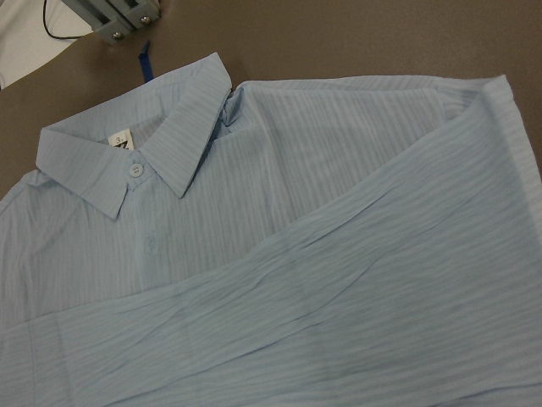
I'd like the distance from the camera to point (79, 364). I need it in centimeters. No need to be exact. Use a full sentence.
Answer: Seen from the camera, point (79, 364) lies at a depth of 31 centimeters.
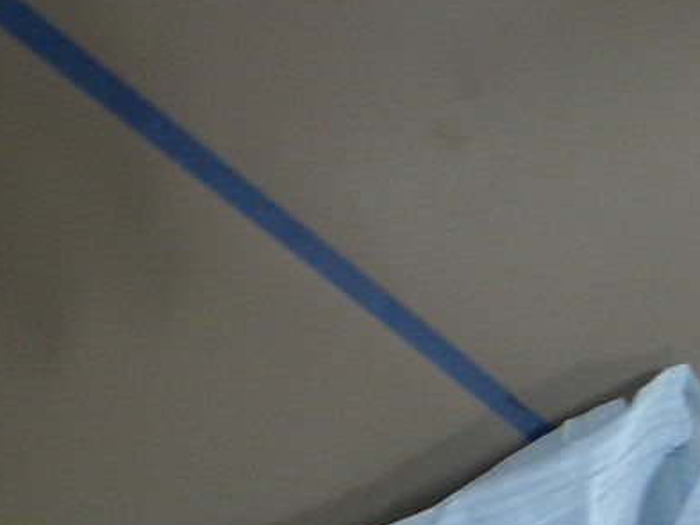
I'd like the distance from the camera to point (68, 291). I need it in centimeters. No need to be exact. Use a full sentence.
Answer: Seen from the camera, point (68, 291) lies at a depth of 21 centimeters.
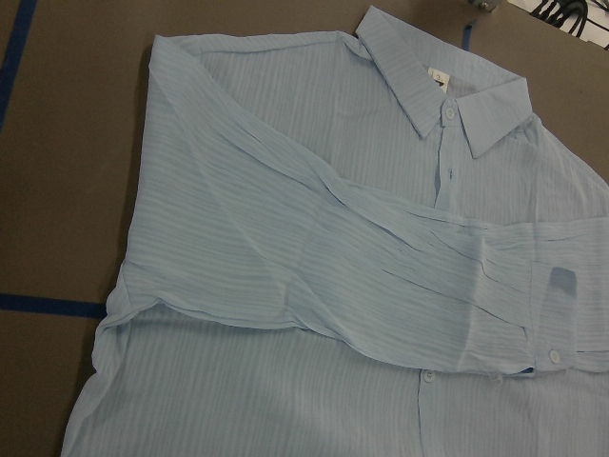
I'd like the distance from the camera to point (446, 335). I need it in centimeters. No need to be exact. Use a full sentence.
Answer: Seen from the camera, point (446, 335) lies at a depth of 39 centimeters.
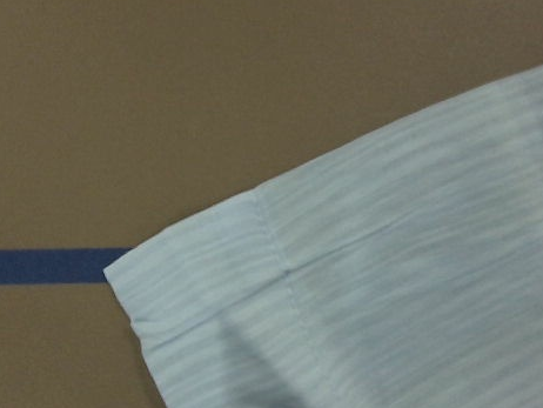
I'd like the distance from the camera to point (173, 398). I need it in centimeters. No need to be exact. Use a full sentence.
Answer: Seen from the camera, point (173, 398) lies at a depth of 15 centimeters.
